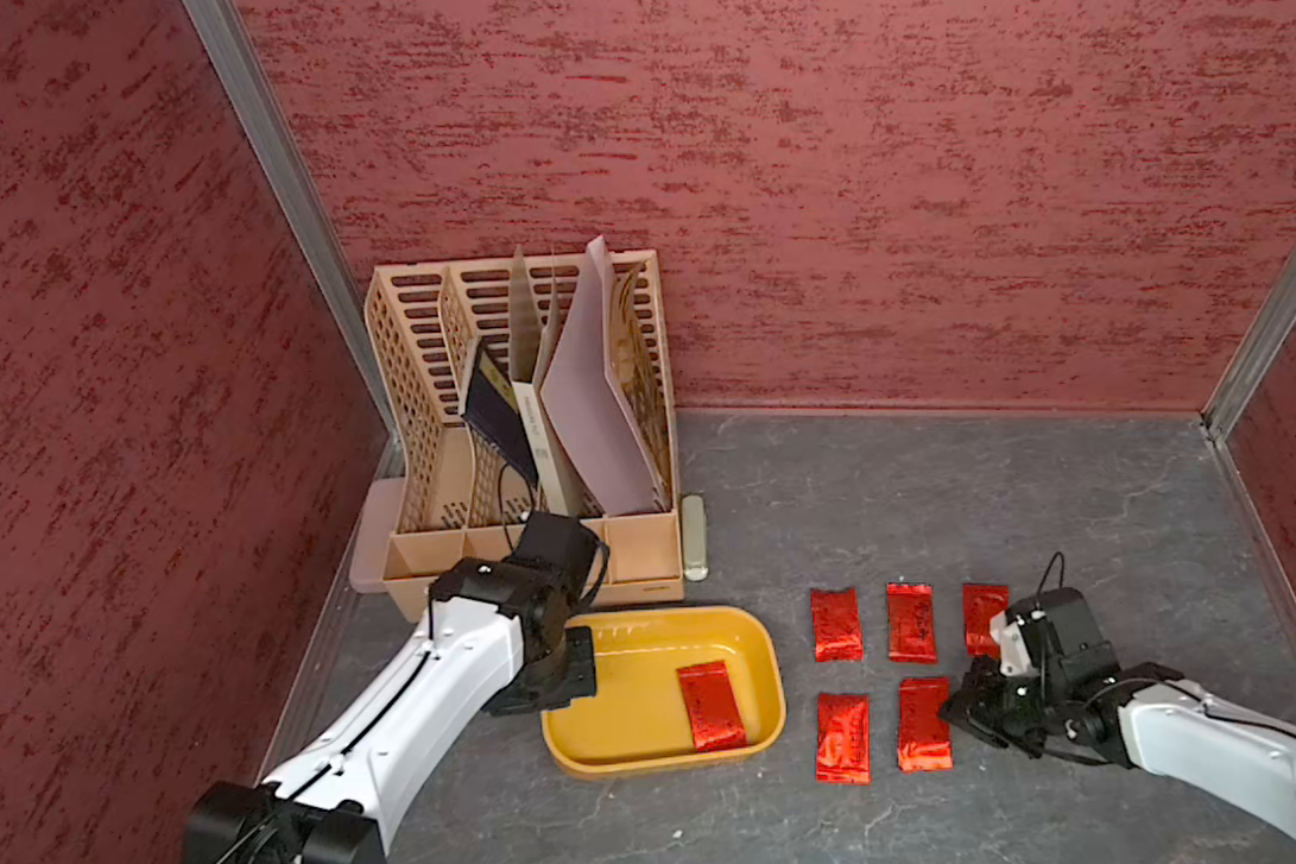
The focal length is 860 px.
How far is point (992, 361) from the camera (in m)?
1.208
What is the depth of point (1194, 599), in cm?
104.7
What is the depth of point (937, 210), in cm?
101.8
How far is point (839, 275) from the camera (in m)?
1.093
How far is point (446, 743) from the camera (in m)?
0.528
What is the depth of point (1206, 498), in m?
1.147
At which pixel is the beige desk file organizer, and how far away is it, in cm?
(522, 392), 84.1 cm
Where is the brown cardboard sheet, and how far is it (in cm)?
(523, 306), 101.3 cm
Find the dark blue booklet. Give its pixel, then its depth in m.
(488, 410), 0.999 m
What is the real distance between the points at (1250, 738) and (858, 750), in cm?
43.3
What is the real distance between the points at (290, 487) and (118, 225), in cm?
34.9
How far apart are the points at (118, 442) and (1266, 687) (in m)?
1.176
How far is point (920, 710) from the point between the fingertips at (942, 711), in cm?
2.5
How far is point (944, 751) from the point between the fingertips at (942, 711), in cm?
4.3
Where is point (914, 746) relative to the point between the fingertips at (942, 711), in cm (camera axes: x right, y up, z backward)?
-3.3, -3.3, 1.8
